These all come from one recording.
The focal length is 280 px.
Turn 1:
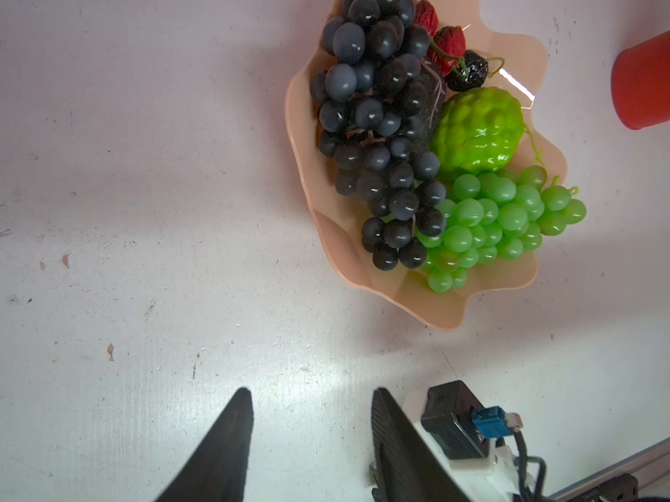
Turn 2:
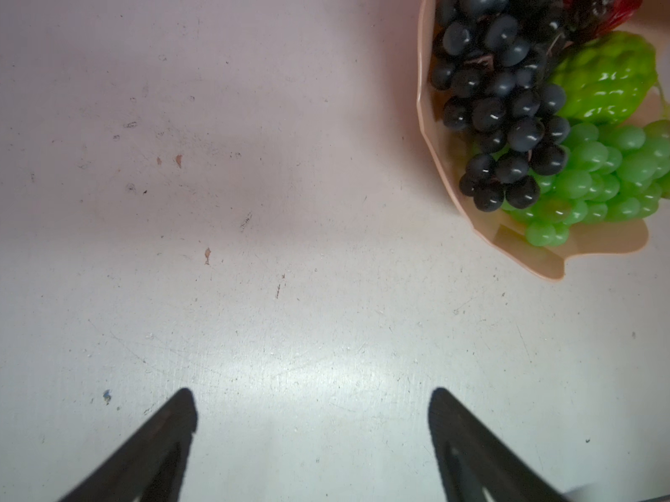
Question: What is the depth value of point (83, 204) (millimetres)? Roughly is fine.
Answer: 165 mm

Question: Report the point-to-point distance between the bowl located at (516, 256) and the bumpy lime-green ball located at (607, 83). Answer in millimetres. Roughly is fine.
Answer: 128 mm

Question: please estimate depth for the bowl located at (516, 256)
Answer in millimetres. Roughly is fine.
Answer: 207 mm

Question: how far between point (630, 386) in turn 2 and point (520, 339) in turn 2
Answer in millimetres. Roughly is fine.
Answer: 177 mm

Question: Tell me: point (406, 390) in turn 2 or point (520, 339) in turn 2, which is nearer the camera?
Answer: Point (406, 390) in turn 2

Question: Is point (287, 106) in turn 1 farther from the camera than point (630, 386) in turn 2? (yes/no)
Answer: No

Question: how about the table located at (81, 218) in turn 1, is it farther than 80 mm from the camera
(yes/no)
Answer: Yes

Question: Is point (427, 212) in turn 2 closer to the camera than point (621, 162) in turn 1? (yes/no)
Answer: Yes

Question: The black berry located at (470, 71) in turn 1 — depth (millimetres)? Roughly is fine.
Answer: 231 mm

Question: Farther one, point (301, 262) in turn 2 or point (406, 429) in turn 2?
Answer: Point (406, 429) in turn 2

